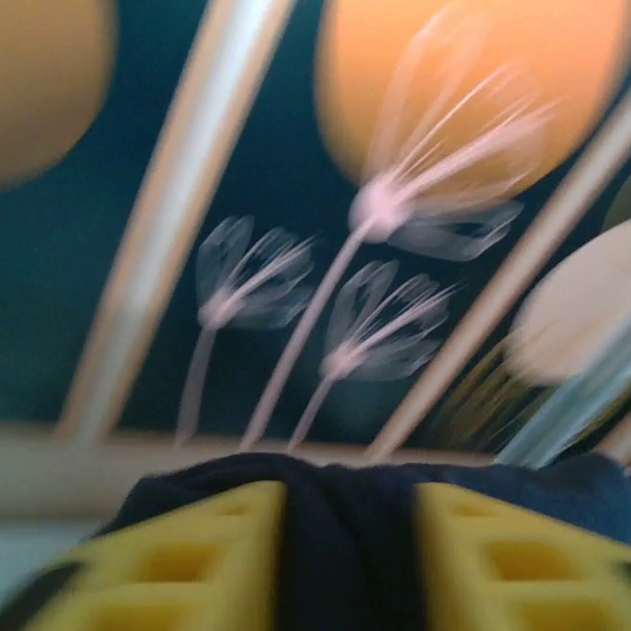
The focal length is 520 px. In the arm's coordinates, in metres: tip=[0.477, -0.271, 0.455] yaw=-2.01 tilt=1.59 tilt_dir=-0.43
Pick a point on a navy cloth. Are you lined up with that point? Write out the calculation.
Navy cloth: pixel (350, 552)
Where the gripper would land if lowered vertically: (351, 507)
Gap right in the image ≈ 0.001 m
Gap up in the image ≈ -0.007 m
Image right, in the arm's axes = (cos(yaw), sin(yaw)) = (cos(-2.01), sin(-2.01)) = (-0.425, -0.905)
Image up, in the arm's axes = (-sin(yaw), cos(yaw)) = (0.905, -0.425)
Move = gap right · image right + gap up · image up = 0.001 · (-0.425, -0.905) + (-0.007) · (0.905, -0.425) = (-0.007, 0.002) m
New position = tip + move = (0.477, -0.271) + (-0.007, 0.002) = (0.470, -0.269) m
Distance to move = √((-0.007)² + 0.002²) = 0.007 m
Lined up (within 0.02 m)? 0.007 < 0.02, so yes
